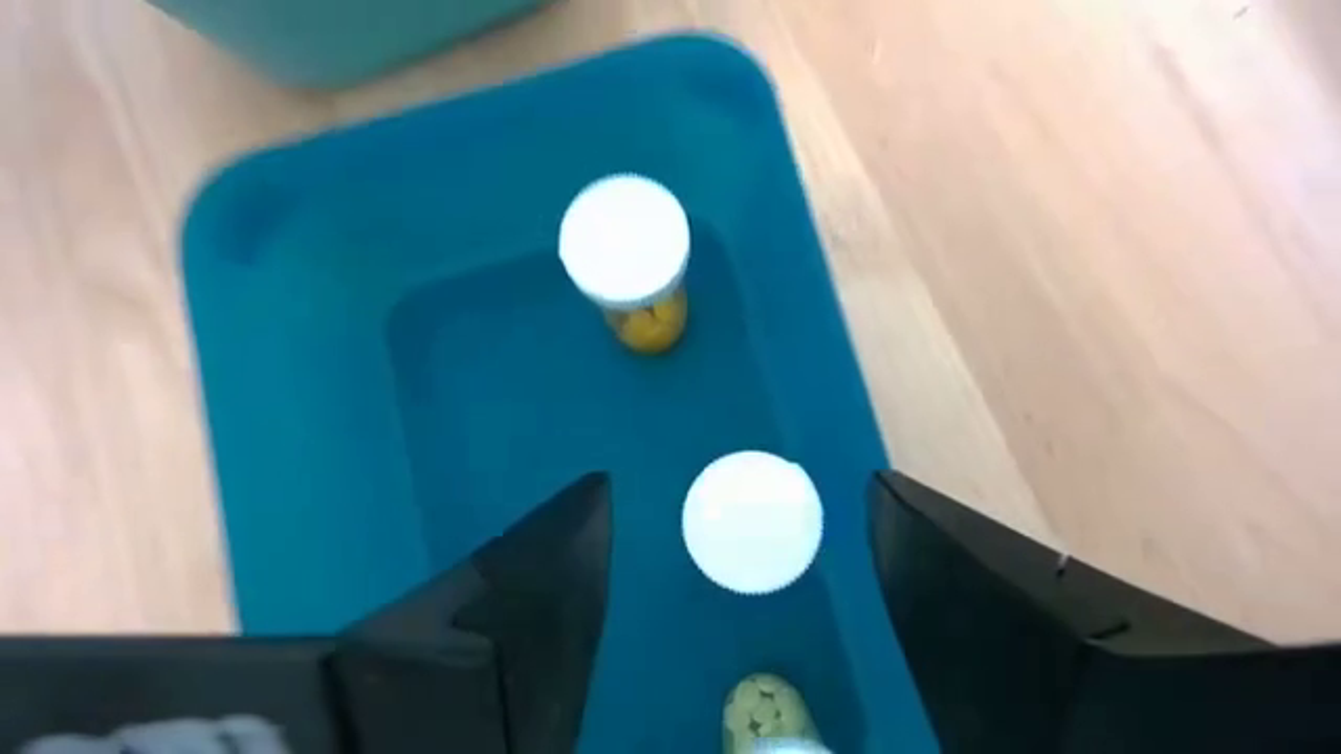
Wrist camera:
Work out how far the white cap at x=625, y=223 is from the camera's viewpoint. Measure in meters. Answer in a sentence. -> Along the camera's viewing axis, the white cap at x=625, y=223 is 0.135m out.
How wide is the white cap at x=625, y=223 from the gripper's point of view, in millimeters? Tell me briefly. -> Width-wise, the white cap at x=625, y=223 comes in at 26mm.
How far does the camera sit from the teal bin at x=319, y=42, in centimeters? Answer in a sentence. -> In camera coordinates, the teal bin at x=319, y=42 has a depth of 18.6cm.
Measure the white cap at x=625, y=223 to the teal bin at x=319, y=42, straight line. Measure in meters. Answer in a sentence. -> The direct distance between the white cap at x=625, y=223 and the teal bin at x=319, y=42 works out to 0.119m.
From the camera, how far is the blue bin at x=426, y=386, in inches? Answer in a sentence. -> The blue bin at x=426, y=386 lies at roughly 7.7in from the camera.
